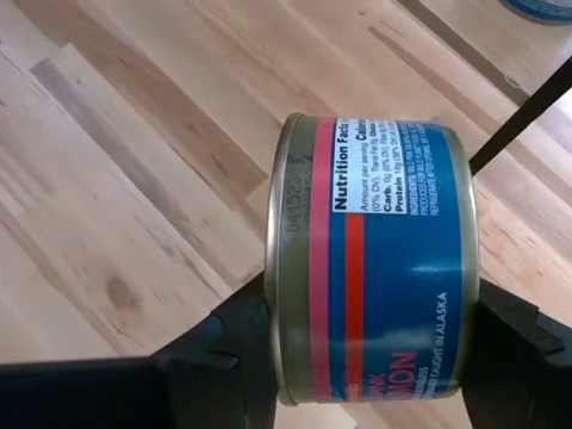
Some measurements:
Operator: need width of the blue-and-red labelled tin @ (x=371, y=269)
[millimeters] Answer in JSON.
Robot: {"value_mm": 45}
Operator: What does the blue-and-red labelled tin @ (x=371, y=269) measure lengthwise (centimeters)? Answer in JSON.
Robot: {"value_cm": 6.9}
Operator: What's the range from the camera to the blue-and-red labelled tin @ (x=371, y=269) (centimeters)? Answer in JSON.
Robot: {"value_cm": 8.0}
